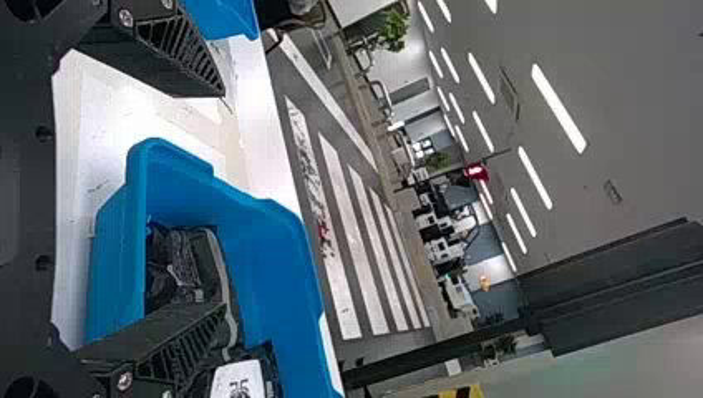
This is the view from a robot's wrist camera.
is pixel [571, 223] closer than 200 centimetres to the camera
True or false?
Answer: false
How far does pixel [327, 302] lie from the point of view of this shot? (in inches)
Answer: Estimated at 99.6 inches.
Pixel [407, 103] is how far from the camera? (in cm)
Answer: Its depth is about 876.5 centimetres.
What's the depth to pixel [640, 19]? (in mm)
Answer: Its depth is about 2559 millimetres.
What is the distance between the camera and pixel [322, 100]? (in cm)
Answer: I'd estimate 498.6 centimetres.
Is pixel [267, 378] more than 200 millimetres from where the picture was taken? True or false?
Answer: true
